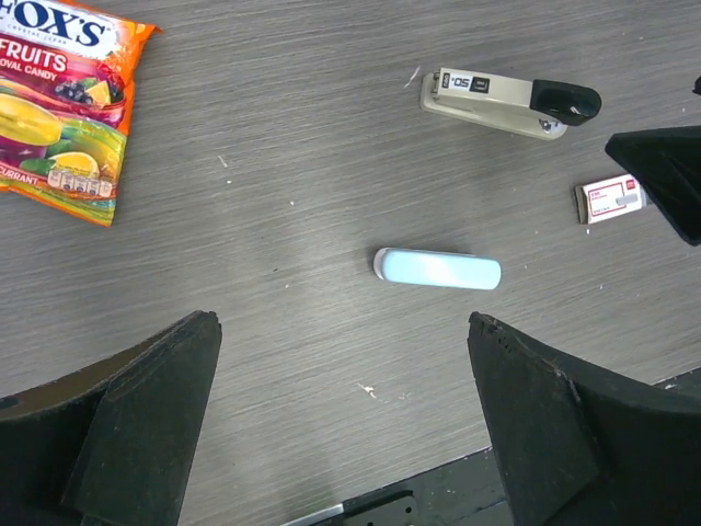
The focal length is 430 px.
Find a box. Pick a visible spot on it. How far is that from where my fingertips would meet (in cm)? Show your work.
Where the fingertips would meet: pixel (341, 318), depth ≈ 14.9 cm
Box: pixel (608, 199), depth ≈ 43.4 cm
Forward = object depth - fingertip depth = 43.4 - 14.9 = 28.5 cm
Right of the fingertips ≈ 26.5 cm
Down from the fingertips ≈ -8.5 cm
Distance = √(forward² + right² + down²) = √(28.5² + 26.5² + (-8.5)²) = 39.8 cm
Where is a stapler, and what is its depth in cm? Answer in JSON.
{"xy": [487, 96], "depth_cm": 36.4}
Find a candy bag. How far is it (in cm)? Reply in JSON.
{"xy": [60, 104], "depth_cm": 30.7}
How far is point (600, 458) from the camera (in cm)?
7.1
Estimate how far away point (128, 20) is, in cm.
31.5
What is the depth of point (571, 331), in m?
0.452
